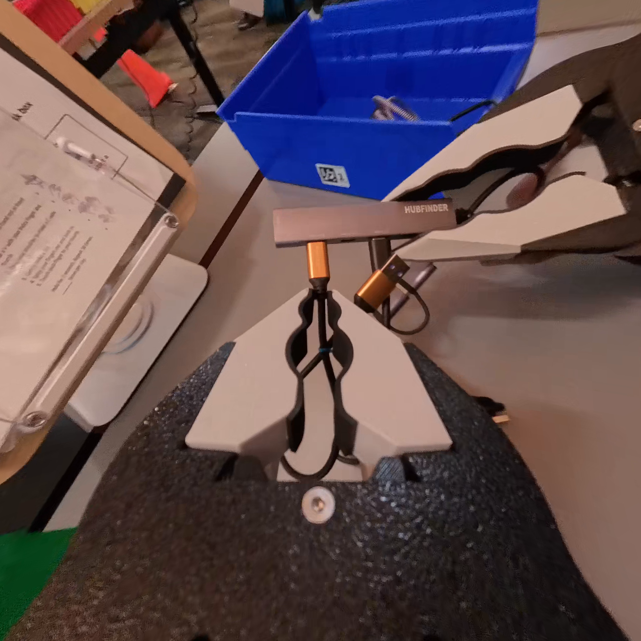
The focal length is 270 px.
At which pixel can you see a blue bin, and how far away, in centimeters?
(347,149), 27.9 centimeters

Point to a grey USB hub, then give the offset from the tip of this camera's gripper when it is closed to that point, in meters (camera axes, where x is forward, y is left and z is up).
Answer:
[361,222], offset (-0.002, -0.023, 0.041)

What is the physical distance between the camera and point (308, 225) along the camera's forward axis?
0.492ft

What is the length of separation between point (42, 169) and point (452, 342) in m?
0.365

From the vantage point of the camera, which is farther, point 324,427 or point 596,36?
point 596,36

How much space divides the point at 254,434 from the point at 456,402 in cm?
5.5

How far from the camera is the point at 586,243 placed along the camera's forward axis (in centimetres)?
12.2

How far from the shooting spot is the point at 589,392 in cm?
19.9

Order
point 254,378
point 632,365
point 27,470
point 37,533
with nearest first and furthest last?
point 254,378 → point 632,365 → point 37,533 → point 27,470

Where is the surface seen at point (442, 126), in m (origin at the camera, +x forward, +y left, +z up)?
(0.210, -0.095, 0.152)

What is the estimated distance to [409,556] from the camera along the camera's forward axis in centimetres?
4.4

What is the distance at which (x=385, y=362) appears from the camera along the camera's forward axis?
8.8 centimetres

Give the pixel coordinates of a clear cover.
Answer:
[69, 242]

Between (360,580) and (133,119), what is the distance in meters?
0.358

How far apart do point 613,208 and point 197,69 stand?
8.251 ft

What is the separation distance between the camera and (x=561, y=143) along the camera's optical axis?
0.427 feet

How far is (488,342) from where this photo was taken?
232mm

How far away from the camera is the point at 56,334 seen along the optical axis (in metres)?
0.212

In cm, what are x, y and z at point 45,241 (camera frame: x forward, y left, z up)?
(21.1, 21.6, 6.2)

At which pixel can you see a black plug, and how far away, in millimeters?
(380, 249), 153 millimeters

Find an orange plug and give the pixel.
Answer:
[317,260]

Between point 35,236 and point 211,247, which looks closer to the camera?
point 35,236
